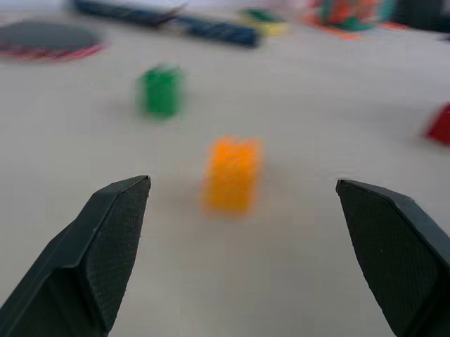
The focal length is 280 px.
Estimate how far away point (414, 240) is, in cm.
6.3
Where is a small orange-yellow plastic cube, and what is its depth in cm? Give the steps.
Pixel: (235, 161)
Opposite edges: (227, 212), (237, 142)
Span in pixels = √((237 − 227)² + (212 − 142)²) = 71 px
Actual span ≈ 4.6 cm
Depth = focal length × actual span ÷ span in pixels = 280 × 4.6 ÷ 71 = 18.1 cm
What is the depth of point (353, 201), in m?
0.091
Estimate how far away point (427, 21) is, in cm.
82.3
